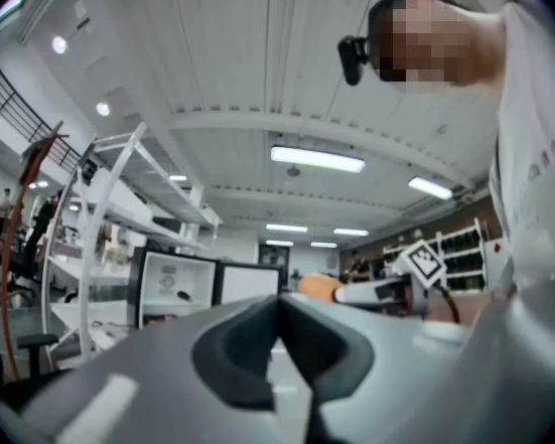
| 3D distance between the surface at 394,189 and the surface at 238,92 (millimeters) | 3204 |
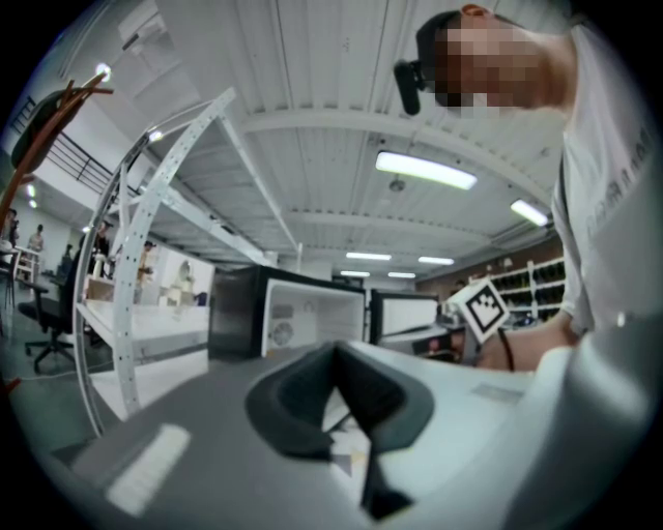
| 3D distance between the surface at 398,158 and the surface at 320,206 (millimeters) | 1631 |
